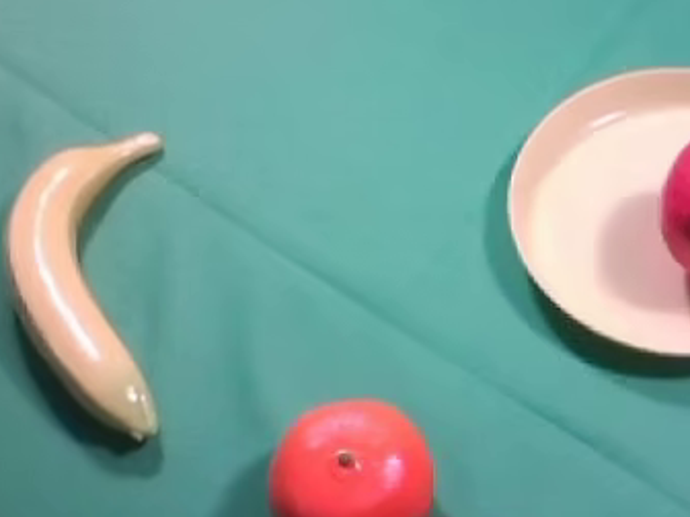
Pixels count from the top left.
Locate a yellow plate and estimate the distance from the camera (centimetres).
596,226, 52.3 centimeters
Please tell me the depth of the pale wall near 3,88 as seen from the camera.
I can't tell, because I don't see any pale wall.
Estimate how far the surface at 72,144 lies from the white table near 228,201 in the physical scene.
I can't spot any white table.
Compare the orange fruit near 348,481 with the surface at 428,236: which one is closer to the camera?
The orange fruit near 348,481
